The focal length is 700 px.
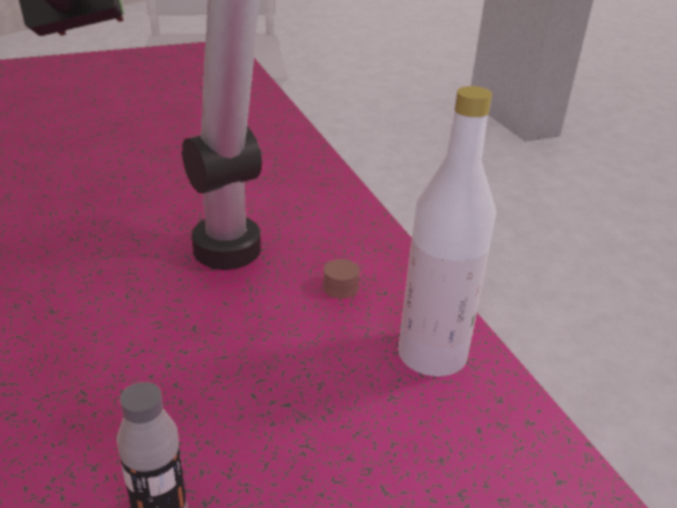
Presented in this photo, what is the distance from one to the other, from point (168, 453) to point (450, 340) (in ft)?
1.039

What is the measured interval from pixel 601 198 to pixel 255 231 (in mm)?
1881

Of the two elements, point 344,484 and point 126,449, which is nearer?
point 126,449

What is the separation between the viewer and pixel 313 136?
1231mm

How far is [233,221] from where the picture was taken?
34.25 inches

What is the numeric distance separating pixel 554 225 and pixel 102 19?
167.8cm

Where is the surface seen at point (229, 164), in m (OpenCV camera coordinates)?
(-0.128, -0.105, 0.817)

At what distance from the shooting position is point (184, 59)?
153.1cm

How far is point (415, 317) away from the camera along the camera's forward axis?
718mm

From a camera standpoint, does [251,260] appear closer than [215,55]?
No

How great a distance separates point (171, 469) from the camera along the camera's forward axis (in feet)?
1.776

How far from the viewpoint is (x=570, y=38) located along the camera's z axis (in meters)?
2.636

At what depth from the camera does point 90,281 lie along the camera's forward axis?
2.814 ft

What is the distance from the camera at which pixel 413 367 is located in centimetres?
75.2

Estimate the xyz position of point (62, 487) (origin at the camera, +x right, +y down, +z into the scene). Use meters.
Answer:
(-0.244, 0.207, 0.609)

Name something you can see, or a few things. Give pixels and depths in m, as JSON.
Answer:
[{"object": "bottle", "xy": [449, 247], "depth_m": 0.656}, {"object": "cylinder", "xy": [341, 278], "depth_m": 0.837}]

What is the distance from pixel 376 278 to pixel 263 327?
16.9 cm

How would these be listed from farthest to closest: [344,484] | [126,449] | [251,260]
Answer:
[251,260] → [344,484] → [126,449]
